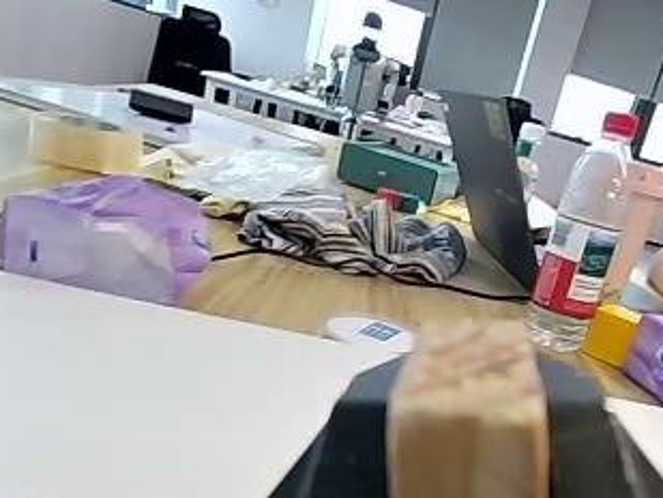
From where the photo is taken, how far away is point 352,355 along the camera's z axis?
42.6cm

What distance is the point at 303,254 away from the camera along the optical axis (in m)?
0.696

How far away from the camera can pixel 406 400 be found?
0.062 m

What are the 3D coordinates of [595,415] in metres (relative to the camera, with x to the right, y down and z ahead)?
(0.029, 0.019, 0.067)

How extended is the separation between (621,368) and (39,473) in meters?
0.485

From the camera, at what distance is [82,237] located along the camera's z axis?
484 mm

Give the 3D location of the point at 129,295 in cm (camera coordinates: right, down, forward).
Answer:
(-13.6, 3.4, 48.6)

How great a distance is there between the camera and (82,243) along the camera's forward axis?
48.5 cm

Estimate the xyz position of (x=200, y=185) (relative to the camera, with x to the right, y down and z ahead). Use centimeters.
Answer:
(-15.1, -7.3, 83.1)

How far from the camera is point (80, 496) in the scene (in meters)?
0.260

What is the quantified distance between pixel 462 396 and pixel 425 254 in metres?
0.685

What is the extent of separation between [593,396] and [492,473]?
0.070 feet

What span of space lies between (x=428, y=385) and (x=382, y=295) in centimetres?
57.1

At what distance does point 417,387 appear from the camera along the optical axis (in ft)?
0.211

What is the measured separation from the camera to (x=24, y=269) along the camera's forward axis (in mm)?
489

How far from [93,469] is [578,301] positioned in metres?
0.453

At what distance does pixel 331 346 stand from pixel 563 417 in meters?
0.367

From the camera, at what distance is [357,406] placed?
0.075 m
